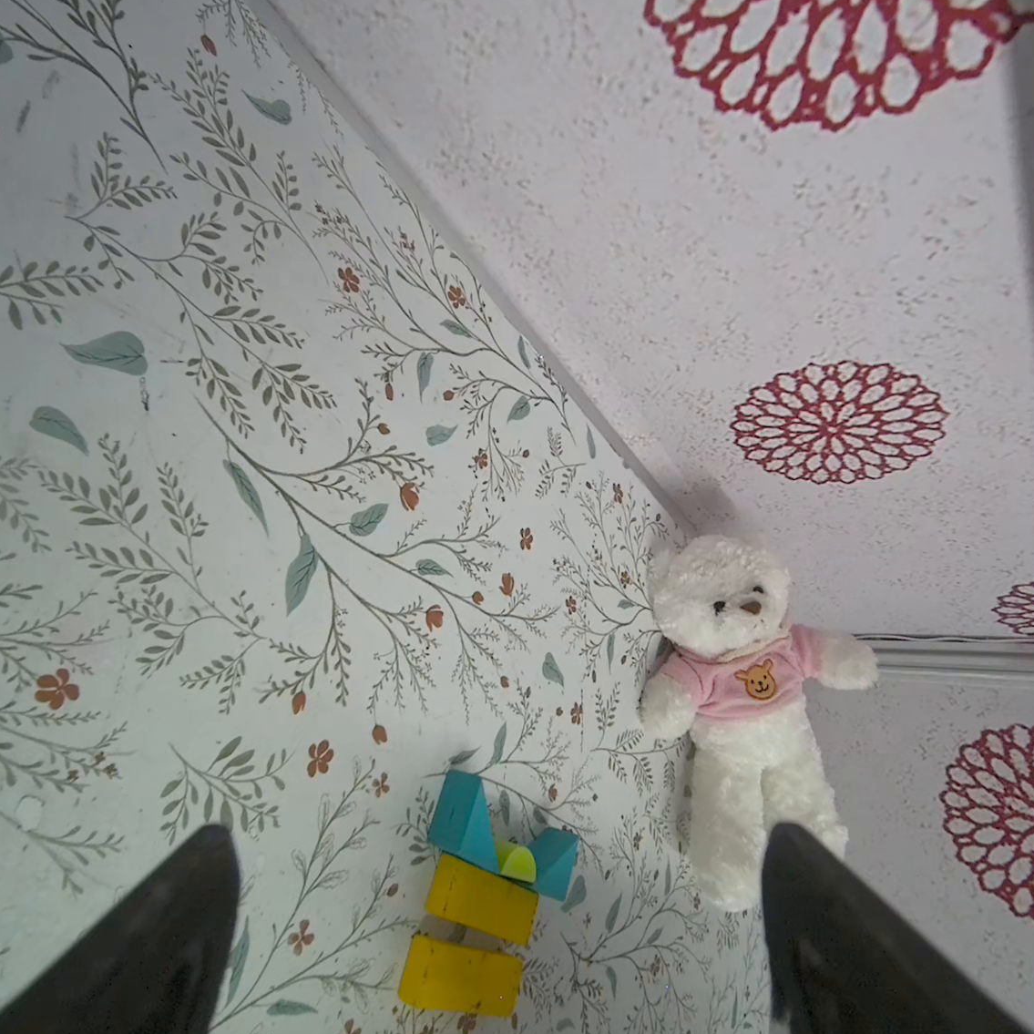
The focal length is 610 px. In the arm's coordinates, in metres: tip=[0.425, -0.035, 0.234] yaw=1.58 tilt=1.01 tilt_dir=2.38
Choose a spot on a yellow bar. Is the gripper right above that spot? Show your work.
Yellow bar: pixel (469, 981)
Where the gripper would land: (79, 715)
Gap right in the picture ≈ 0.212 m
Gap up in the picture ≈ -0.164 m
Picture right, in the arm's axes = (cos(yaw), sin(yaw)) = (cos(1.58), sin(1.58)) = (-0.009, 1.000)
Picture up, in the arm's axes = (-sin(yaw), cos(yaw)) = (-1.000, -0.009)
Move = gap right * picture right + gap up * picture up = 0.212 * (-0.009, 1.000) + (-0.164) * (-1.000, -0.009) = (0.162, 0.213) m
Goal = tip + move = (0.425, -0.035) + (0.162, 0.213) = (0.587, 0.178) m
Distance to move = sqrt(0.162^2 + 0.213^2) = 0.268 m
Lined up (within 0.02 m)? 0.268 >= 0.02, so no
